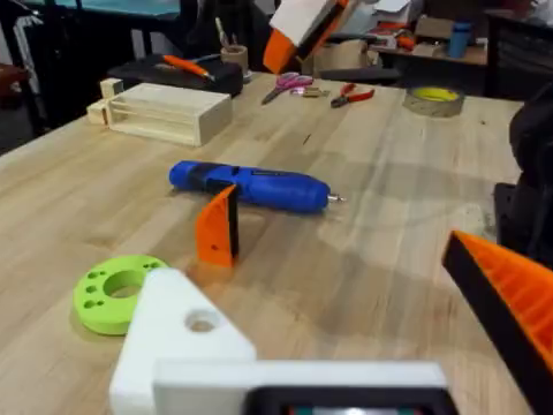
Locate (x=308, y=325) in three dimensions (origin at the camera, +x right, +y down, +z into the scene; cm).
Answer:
(2.7, 10.3, 36.6)

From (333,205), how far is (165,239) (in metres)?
0.210

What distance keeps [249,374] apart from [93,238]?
41.0cm

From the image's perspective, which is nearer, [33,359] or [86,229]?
[33,359]

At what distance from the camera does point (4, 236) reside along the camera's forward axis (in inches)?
18.08

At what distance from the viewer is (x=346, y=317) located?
1.231 ft

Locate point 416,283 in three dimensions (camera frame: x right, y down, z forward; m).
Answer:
(0.136, 0.073, 0.416)

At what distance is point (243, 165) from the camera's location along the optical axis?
0.618 metres

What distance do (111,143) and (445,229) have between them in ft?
1.689

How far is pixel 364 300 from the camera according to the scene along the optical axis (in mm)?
394

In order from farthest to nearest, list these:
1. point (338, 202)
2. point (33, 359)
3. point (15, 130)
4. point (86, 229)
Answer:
point (15, 130), point (338, 202), point (86, 229), point (33, 359)

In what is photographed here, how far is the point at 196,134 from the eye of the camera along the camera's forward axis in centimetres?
66.0

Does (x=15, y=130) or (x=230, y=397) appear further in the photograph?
(x=15, y=130)

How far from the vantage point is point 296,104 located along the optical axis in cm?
84.4

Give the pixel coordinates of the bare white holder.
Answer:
(190,330)

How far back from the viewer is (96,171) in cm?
59.3

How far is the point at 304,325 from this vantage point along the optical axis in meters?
0.366

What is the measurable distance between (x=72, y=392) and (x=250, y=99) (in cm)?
67.2
